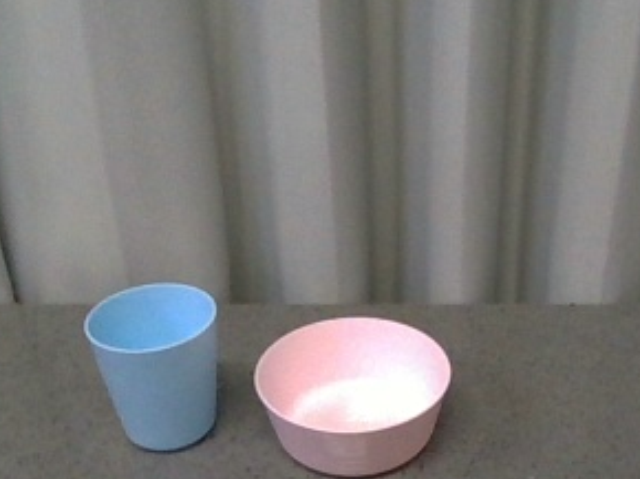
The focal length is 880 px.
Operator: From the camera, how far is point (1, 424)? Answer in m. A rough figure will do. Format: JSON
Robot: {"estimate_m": 0.58}
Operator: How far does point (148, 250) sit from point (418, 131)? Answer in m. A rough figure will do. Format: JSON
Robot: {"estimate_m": 0.23}
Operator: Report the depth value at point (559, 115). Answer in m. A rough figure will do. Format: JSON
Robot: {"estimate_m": 0.65}
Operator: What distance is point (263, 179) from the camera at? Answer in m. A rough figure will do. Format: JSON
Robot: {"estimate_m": 0.69}
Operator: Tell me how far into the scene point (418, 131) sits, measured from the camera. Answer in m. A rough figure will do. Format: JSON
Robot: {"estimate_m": 0.67}
